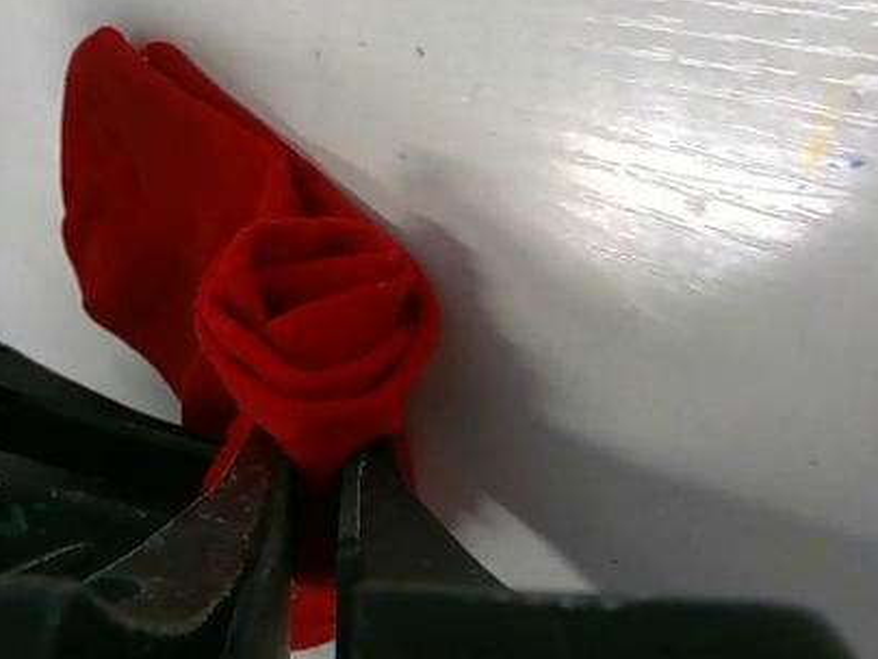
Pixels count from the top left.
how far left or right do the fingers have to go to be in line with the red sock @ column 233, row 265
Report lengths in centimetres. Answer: left by 1.4 centimetres
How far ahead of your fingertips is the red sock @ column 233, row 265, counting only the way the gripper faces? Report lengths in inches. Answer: 0.4 inches
